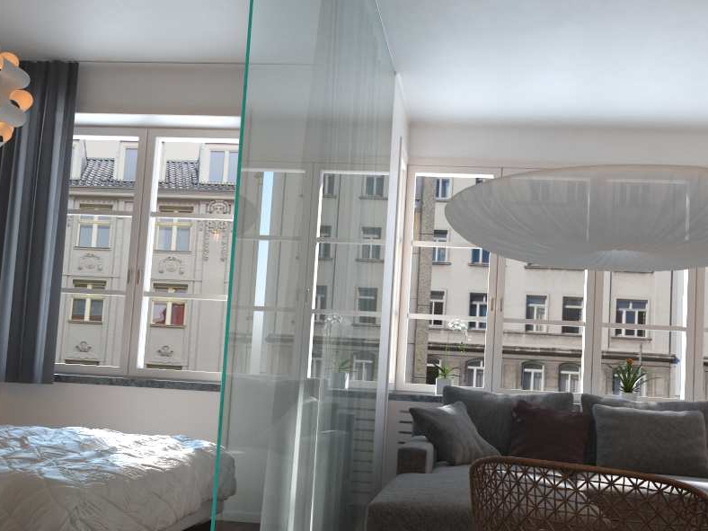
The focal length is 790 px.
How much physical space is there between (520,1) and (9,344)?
3.55 meters

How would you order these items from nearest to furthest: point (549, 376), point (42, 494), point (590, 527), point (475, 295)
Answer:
point (590, 527) → point (42, 494) → point (549, 376) → point (475, 295)

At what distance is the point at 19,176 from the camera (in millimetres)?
5153

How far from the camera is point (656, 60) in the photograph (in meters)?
4.52

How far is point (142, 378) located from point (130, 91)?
1.85 metres

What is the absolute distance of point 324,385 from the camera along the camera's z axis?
3136 mm

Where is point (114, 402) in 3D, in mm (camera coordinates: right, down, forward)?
(-1480, 848, 4957)

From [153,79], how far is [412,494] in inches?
130

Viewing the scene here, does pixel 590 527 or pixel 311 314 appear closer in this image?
pixel 590 527

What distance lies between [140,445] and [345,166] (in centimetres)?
151

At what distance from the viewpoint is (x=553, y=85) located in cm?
500

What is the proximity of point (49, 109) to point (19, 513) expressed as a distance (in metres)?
3.37

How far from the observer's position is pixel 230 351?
1955mm

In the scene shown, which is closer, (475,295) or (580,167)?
(580,167)

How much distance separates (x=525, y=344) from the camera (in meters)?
59.8

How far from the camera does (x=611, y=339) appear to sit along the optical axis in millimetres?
56690

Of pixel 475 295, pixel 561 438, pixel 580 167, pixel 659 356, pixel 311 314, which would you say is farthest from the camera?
pixel 475 295

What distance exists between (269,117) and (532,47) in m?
2.67

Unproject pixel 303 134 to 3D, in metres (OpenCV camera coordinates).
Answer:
(-0.16, -0.43, 2.63)

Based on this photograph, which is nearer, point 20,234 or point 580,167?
point 580,167

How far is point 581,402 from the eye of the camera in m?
4.88

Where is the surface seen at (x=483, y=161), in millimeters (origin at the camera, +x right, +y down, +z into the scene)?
(942, -753, 5777)

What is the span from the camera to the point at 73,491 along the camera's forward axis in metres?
2.51
